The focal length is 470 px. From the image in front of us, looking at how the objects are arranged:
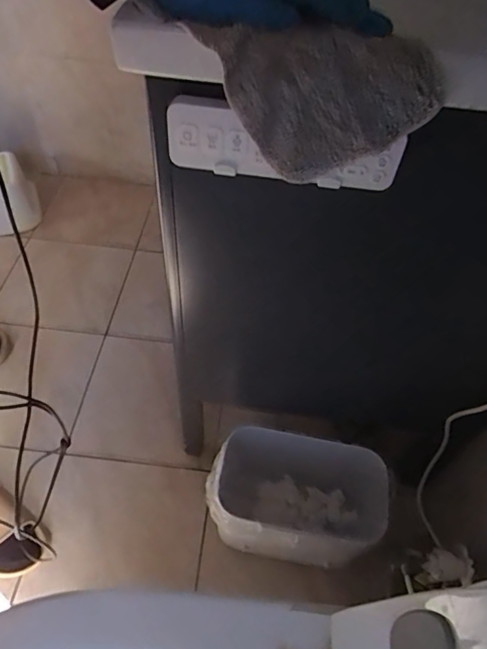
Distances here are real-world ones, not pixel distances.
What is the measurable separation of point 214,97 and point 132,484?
753 mm

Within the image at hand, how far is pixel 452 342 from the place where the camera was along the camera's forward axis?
2.036 feet

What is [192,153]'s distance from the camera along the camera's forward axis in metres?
0.39

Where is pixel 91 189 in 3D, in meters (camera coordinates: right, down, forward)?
(-0.436, -0.388, 1.342)

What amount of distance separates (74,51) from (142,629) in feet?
4.31

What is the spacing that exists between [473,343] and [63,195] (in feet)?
3.82

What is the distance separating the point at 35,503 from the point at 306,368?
550 mm

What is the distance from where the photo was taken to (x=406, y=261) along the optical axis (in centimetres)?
54.4

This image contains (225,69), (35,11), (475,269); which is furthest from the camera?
(35,11)

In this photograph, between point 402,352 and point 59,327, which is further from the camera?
point 59,327

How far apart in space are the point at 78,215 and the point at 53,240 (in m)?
0.11

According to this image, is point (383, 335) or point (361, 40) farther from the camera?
point (383, 335)

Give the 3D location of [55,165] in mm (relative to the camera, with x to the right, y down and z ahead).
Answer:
(-561, -472, 1391)

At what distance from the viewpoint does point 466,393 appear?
26.13 inches

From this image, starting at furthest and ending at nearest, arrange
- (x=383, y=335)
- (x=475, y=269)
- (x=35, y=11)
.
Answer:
1. (x=35, y=11)
2. (x=383, y=335)
3. (x=475, y=269)

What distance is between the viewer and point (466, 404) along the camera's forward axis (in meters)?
0.68

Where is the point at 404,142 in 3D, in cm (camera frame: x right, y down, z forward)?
(12.6, -14.2, 36.6)

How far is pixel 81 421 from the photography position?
3.211 ft

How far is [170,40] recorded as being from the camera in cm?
31.5

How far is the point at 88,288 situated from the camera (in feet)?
3.87

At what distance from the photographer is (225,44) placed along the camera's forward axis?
31.0 centimetres

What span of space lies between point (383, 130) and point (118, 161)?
3.802 ft
